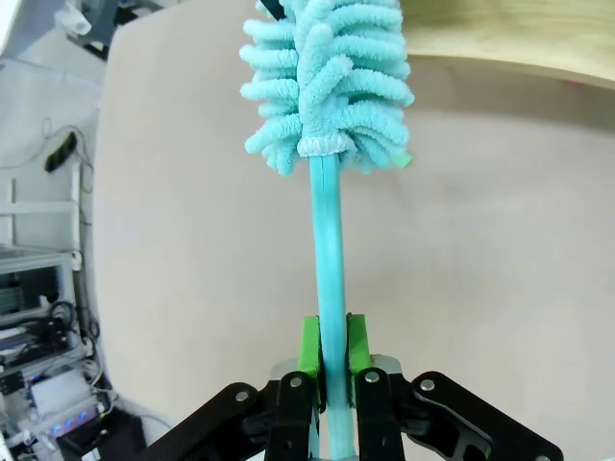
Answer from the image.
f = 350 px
Find the distance between the teal duster at (327, 86) and the camera. No need to be exact. Don't use digits.

twelve centimetres

How far does the surface at (410, 257) sit from the teal duster at (327, 86)? No need to be exact. Don't use digits.

twenty-five centimetres

Check if the surface at (356, 370) is closer to camera than the surface at (410, 257).

yes

Estimate the true distance between the surface at (382, 12) and the surface at (62, 320). No need to be exact. Don't use digits.

two hundred one centimetres

Depth to the surface at (382, 12), please. No need to be exact. Don't use digits.

twelve centimetres

Tell me the distance from the viewpoint to the surface at (326, 295). No need to be exact. Don't use digits.

twelve centimetres

What's the depth of the surface at (94, 418) in this frame? No need to be exact. Don't use digits.

one hundred fifty-one centimetres

